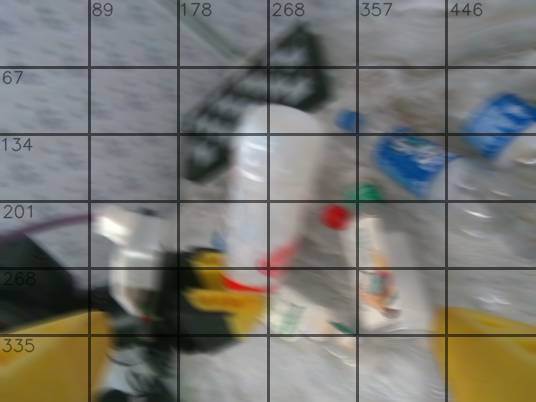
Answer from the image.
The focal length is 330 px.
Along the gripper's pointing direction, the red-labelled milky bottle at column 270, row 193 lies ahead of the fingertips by eleven centimetres.
